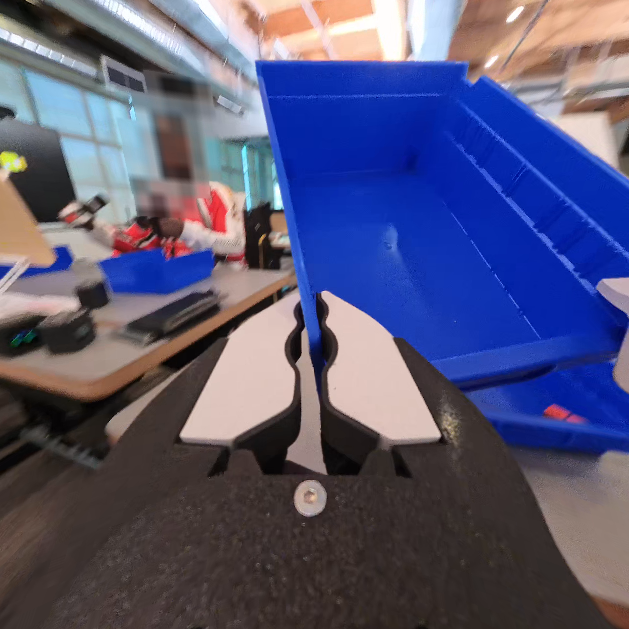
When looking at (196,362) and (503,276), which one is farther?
(503,276)

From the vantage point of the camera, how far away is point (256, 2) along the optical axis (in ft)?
10.893

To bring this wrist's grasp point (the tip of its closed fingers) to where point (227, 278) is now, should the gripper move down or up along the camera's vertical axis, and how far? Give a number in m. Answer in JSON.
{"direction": "up", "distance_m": 0.120}

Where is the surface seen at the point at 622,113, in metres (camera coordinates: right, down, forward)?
(5.660, -3.696, 4.853)

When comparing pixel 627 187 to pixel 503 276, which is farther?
pixel 503 276

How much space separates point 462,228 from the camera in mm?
283

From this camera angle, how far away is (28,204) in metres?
2.772

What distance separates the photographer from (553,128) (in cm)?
20.0

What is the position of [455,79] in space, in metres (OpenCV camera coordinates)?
(0.143, -0.238, 0.267)

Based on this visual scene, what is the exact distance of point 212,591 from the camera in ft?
0.127

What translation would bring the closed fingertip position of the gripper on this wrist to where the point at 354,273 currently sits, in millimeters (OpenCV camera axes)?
(38, -28, 100)

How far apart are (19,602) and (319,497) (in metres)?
1.326

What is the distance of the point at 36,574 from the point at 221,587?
52.95 inches

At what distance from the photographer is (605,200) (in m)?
0.175

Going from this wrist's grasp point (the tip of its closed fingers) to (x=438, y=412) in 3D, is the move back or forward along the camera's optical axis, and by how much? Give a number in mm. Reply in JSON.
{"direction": "back", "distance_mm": 74}

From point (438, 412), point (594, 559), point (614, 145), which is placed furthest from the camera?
point (614, 145)

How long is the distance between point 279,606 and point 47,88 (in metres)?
6.129

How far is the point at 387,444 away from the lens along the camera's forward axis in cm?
6.2

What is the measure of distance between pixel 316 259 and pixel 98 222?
1047 millimetres

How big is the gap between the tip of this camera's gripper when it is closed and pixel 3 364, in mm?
604

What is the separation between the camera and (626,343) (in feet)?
0.492

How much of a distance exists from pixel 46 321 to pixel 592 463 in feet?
2.672

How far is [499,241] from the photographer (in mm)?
245

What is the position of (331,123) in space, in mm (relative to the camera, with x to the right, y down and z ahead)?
(18, -203, 280)

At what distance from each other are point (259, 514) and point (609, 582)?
13.67 inches

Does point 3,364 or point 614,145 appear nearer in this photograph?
point 3,364

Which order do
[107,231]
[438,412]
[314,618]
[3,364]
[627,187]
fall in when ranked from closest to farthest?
[314,618], [438,412], [627,187], [3,364], [107,231]
